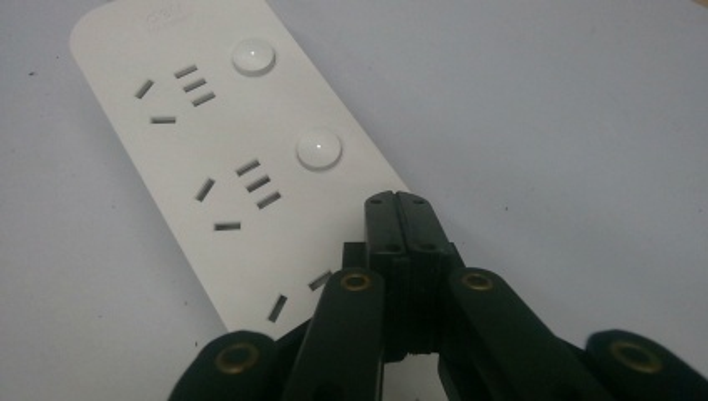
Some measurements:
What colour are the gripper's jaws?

The gripper's jaws are black.

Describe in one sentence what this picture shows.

A robotic gripper is positioned over a power strip with sockets and round buttons, lying on a plain, pale surface.

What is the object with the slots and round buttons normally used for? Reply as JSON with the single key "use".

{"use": "supplying electricity to several plugged-in devices"}

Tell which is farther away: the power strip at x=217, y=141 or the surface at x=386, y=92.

the surface at x=386, y=92

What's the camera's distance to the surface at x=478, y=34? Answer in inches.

approx. 7.0 inches

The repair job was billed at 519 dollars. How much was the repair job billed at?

The repair job was billed at 519 dollars.

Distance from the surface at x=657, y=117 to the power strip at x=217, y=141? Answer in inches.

approx. 7.7 inches

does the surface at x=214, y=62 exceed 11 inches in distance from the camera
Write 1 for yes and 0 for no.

0

